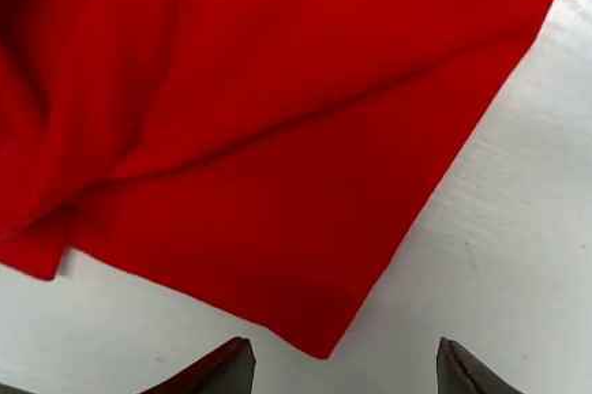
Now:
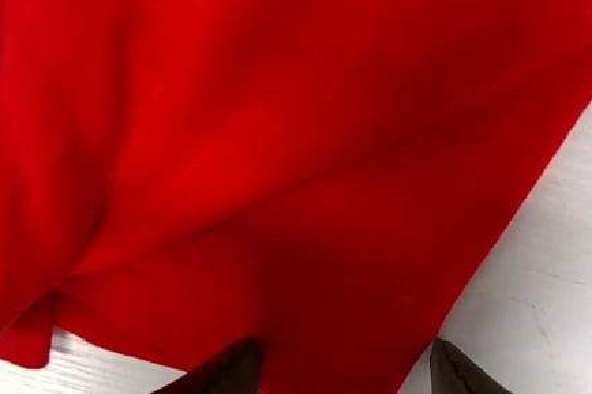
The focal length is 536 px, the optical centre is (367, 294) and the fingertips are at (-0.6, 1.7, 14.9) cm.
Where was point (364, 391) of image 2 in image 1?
[329, 310]
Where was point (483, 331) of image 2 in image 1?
[428, 264]
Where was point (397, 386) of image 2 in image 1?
[357, 305]
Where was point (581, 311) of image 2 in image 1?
[505, 249]
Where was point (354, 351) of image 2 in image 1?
[325, 272]
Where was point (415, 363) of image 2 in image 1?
[373, 289]
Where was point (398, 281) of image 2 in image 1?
[365, 213]
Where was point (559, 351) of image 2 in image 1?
[487, 283]
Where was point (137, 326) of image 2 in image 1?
[145, 240]
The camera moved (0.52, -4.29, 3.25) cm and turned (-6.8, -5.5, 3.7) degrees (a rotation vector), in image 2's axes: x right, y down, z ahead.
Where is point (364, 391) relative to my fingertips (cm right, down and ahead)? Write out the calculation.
In image 1: (329, 310)
Lens distortion: small
Without the rotation = (329, 310) rotated by (6.8, 5.5, -3.7) degrees = (380, 247)
Shift in y = 247 - 391 = -144 px
Pixels from centre = 247 - 294 = -47 px
Depth = (focal length * move down - pixels from centre * move ahead) / shift = (536 * (-4.29) - (-47) * 3.25) / (-144) = (-2299.44 - (-152.75)) / (-144) = -2146.69 / (-144) = 14.9 cm
Right of the camera = (x - centre x) * depth / focal length = (364 - 367) * 14.9 / 536 = -0.1 cm
Down from the camera = (y - centre y) * depth / focal length = (391 - 294) * 14.9 / 536 = 2.7 cm
Offset = (right, down, depth) - fingertips = (-0.1, 2.7, 14.9) - (-0.6, 1.7, 14.9) = (0.5, 1.0, 0.0) cm
Between the fingers? yes
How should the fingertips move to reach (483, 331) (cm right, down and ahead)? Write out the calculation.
In image 1: (428, 264)
Lens distortion: small
Without the rotation = (428, 264) rotated by (6.8, 5.5, -3.7) degrees = (478, 193)
Shift in y = 193 - 331 = -138 px
Pixels from centre = 193 - 294 = -101 px
Depth = (focal length * move down - pixels from centre * move ahead) / shift = (536 * (-4.29) - (-101) * 3.25) / (-138) = (-2299.44 - (-328.25)) / (-138) = -1971.19 / (-138) = 14.3 cm
Right of the camera = (x - centre x) * depth / focal length = (483 - 367) * 14.3 / 536 = 3.1 cm
Down from the camera = (y - centre y) * depth / focal length = (331 - 294) * 14.3 / 536 = 1.0 cm
Offset = (right, down, depth) - fingertips = (3.1, 1.0, 14.3) - (-0.6, 1.7, 14.9) = (3.7, -0.7, -0.6) cm
Between the fingers? maybe
